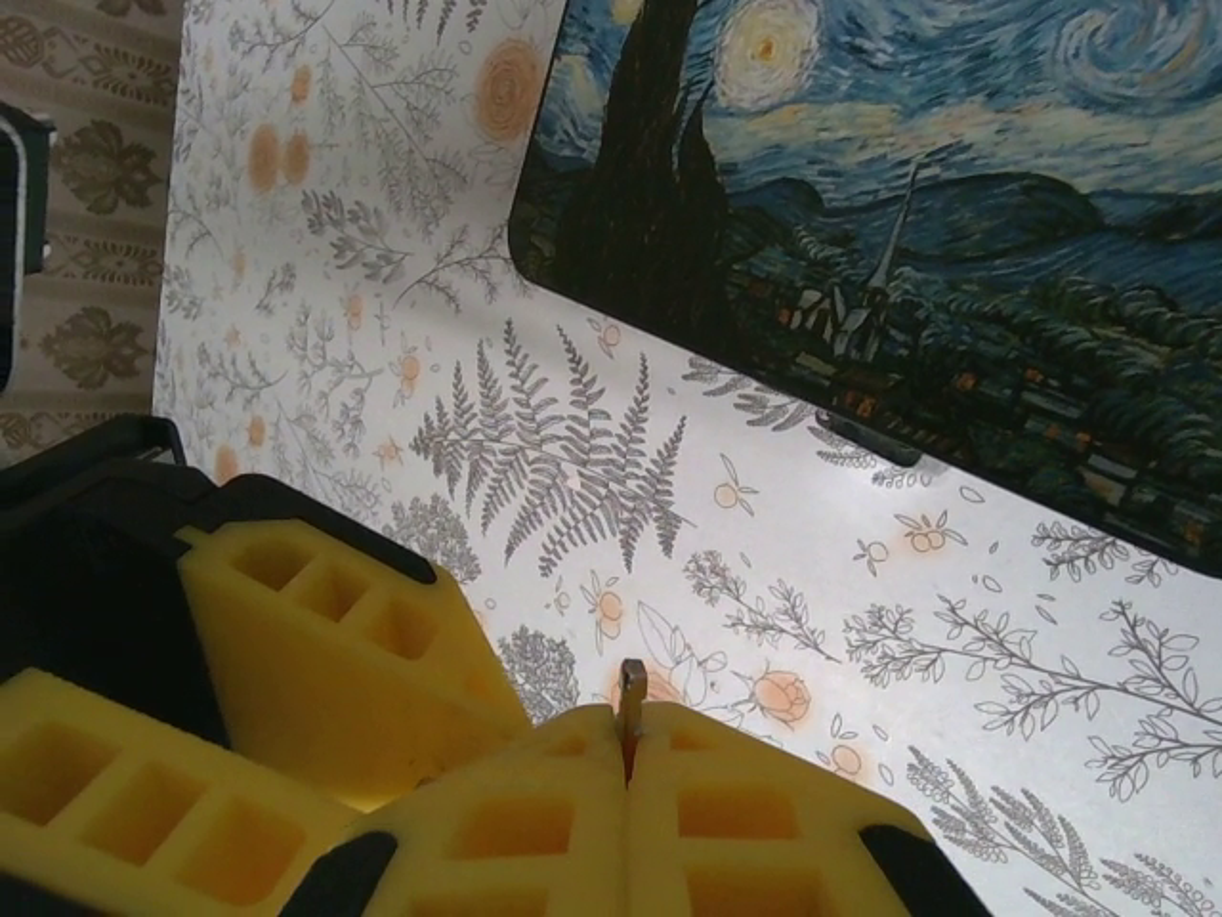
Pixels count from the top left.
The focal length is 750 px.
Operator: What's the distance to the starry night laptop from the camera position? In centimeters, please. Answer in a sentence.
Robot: The starry night laptop is at a depth of 12.0 cm.
